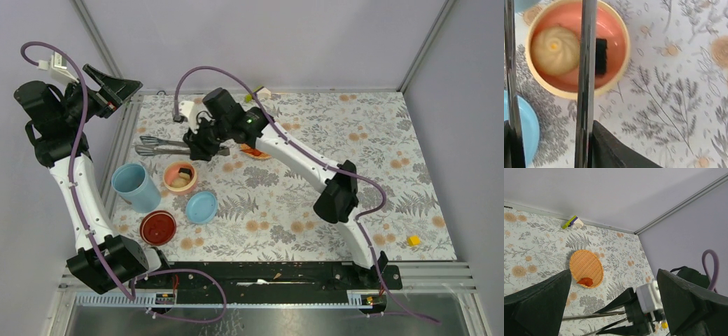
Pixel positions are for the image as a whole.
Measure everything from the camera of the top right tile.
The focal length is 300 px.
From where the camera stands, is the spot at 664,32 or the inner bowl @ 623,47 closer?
inner bowl @ 623,47
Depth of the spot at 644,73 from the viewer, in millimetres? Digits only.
387
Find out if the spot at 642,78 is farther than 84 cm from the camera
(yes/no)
No.
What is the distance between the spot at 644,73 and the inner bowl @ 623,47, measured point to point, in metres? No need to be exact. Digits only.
0.06
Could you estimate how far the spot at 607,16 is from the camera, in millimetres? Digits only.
348
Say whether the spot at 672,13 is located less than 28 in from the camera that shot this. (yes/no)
Yes.
